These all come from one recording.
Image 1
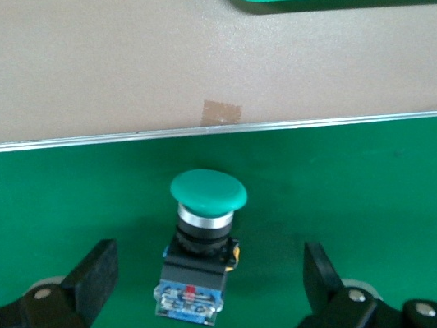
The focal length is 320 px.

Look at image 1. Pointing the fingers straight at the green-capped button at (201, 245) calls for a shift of 0.6 cm to the left and 0.5 cm up.
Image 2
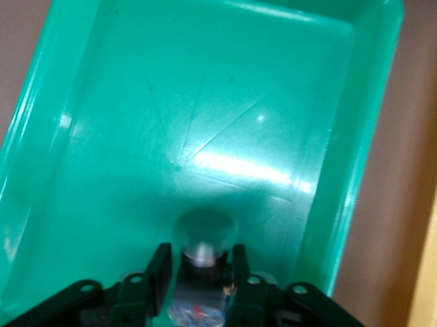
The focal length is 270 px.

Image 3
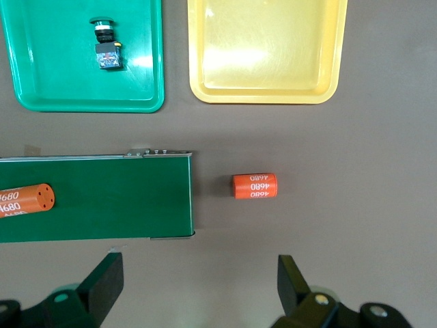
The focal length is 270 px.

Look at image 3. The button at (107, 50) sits 43.4 cm from the camera.
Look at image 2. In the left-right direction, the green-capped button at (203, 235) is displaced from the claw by 0.1 cm to the right.
